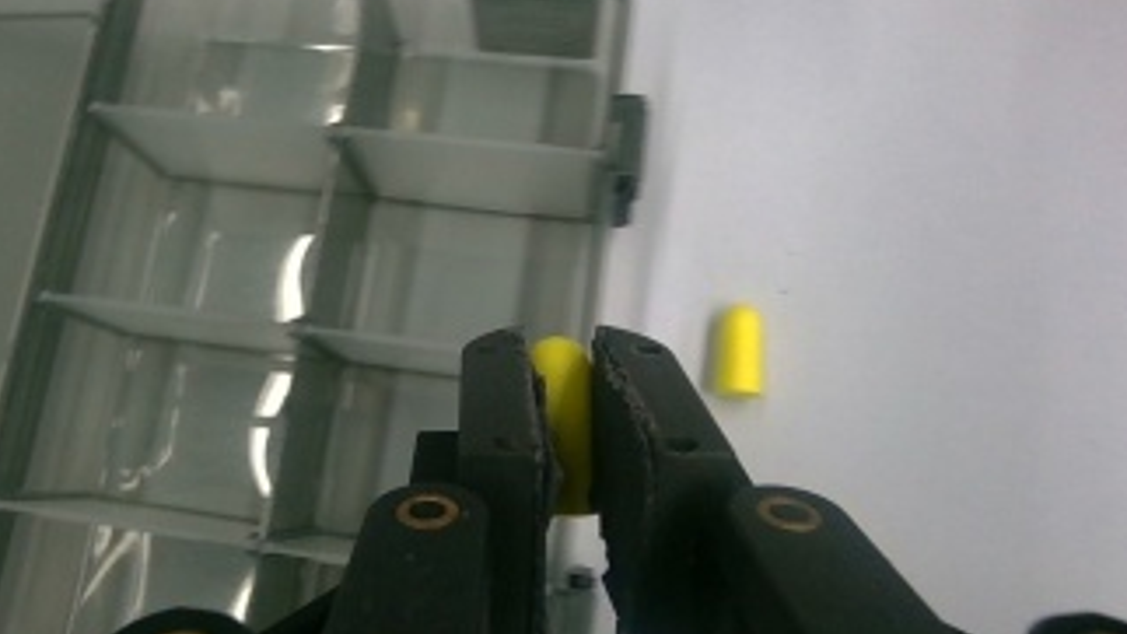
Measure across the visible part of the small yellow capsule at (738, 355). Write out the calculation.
Real size ≈ 2.4 cm
Endpoints: (738, 306), (738, 394)
Apparent size = 394 − 306 = 88 px
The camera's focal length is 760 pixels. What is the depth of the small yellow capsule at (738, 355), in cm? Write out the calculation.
Distance from the camera = focal length × real size ÷ apparent size = 760 × 2.4 ÷ 88 = 20.7 cm
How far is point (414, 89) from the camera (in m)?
0.226
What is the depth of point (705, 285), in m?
0.212
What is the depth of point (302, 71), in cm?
22.9
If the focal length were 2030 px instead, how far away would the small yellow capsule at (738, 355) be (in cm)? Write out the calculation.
Distance from the camera = focal length × real size ÷ apparent size = 2030 × 2.4 ÷ 88 = 55.4 cm
